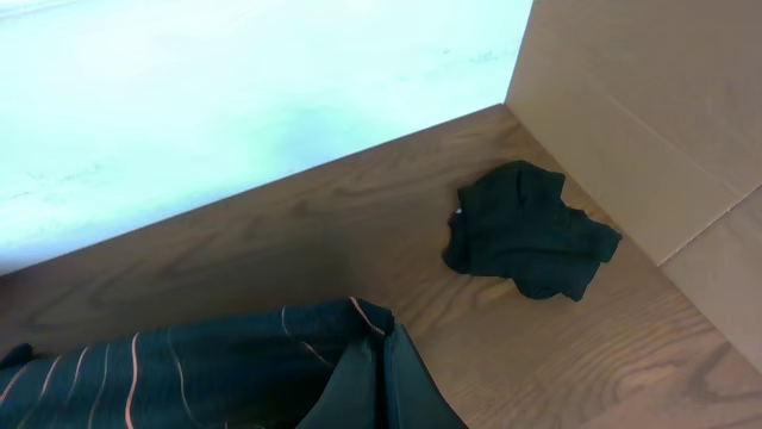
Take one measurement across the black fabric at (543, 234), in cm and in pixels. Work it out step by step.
Physical span ≈ 21.4 cm
Opposite edges: (461, 205), (609, 258)
Span in the image = √((609 - 461)² + (258 - 205)²) = 157 px
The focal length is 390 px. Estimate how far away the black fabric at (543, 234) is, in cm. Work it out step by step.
Distance from the camera = focal length × physical span / span in the image = 390 × 21.4 / 157 = 53.2 cm
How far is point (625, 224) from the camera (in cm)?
60.5
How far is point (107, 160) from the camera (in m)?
0.53
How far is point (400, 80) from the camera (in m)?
0.64
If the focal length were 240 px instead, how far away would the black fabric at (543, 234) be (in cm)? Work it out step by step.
Distance from the camera = focal length × physical span / span in the image = 240 × 21.4 / 157 = 32.7 cm
